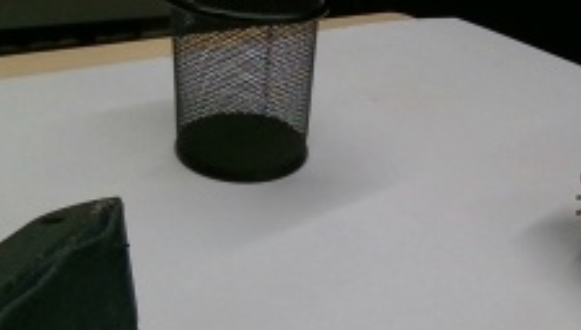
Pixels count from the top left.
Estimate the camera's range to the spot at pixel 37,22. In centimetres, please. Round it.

175 centimetres

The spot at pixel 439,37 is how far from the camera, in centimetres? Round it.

64 centimetres

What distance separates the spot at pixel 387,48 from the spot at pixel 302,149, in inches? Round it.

11 inches

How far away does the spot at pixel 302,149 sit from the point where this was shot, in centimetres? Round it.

36 centimetres

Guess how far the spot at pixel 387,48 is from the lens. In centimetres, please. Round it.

59 centimetres

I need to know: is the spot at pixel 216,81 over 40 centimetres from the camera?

no

